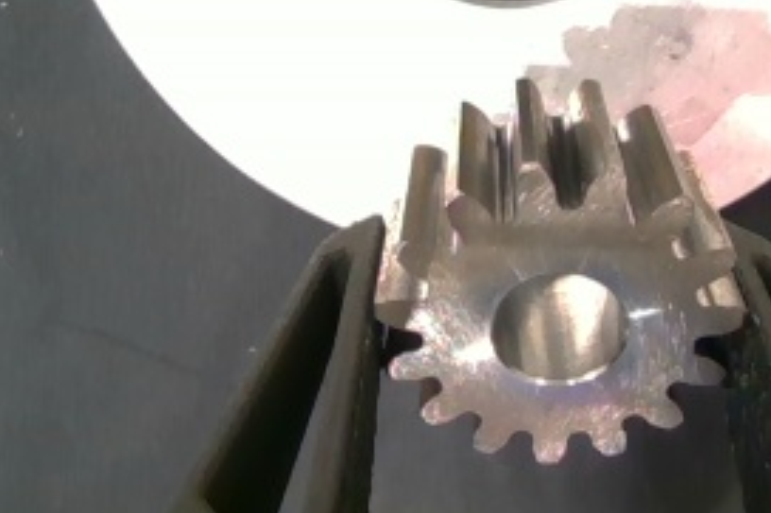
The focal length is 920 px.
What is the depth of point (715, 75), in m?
0.145
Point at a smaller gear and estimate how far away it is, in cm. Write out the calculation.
Pixel: (554, 324)
Endpoints: (465, 105), (625, 440)
Size in pixels = sqrt((625 - 465)^2 + (440 - 105)^2) = 371 px
Physical size ≈ 4.6 cm
Distance = focal length * physical size / size in pixels = 920 * 4.6 / 371 = 11.4 cm
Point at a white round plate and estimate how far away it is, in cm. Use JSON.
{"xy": [214, 26], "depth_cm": 14.6}
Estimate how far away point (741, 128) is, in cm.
14.8
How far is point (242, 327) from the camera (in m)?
0.179
